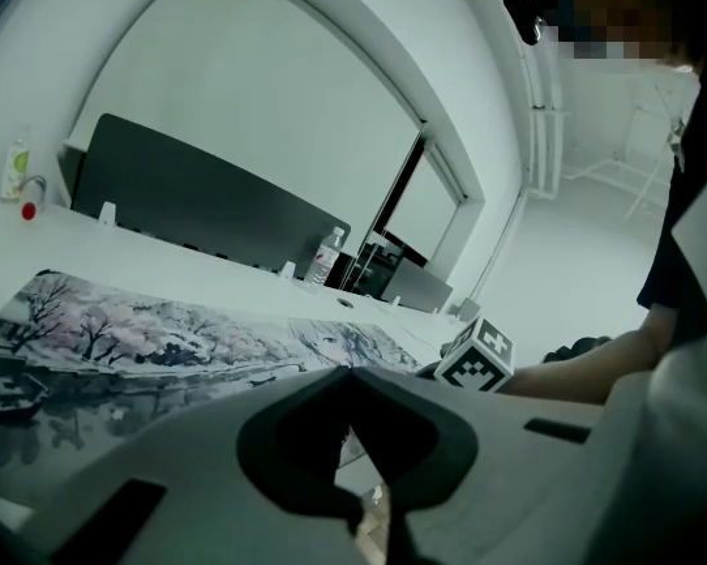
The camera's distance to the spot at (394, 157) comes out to 34.9 inches.
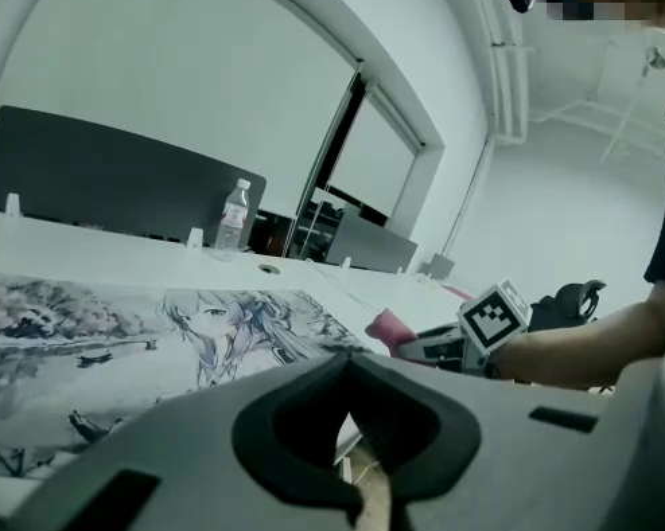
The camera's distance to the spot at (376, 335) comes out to 13.1 inches.
